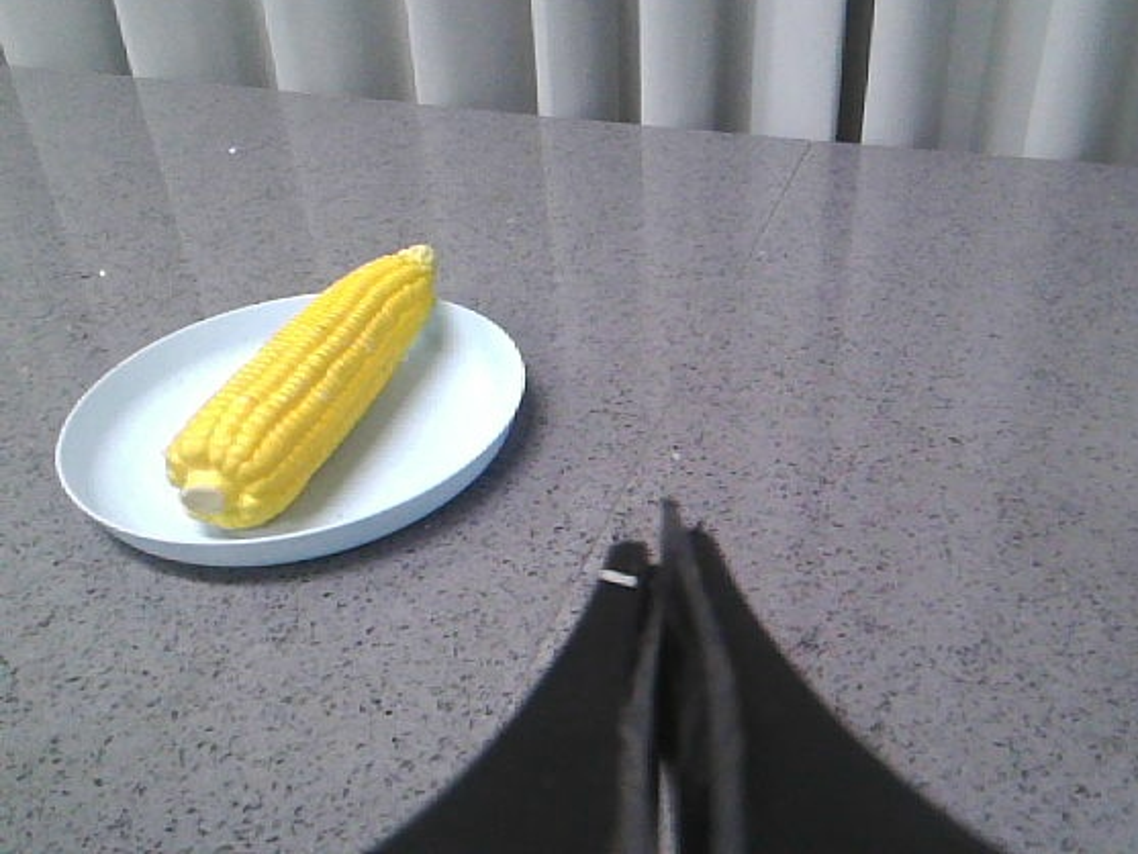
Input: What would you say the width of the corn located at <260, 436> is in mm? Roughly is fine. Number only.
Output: 46
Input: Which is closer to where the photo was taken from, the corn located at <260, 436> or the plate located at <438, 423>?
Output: corn
